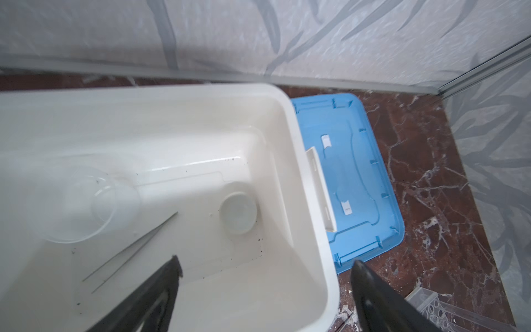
the fingertips are the origin. camera axes are x forward, y right, z up. where is the blue lid, in cm?
[33.5, 16.3, 13.7]
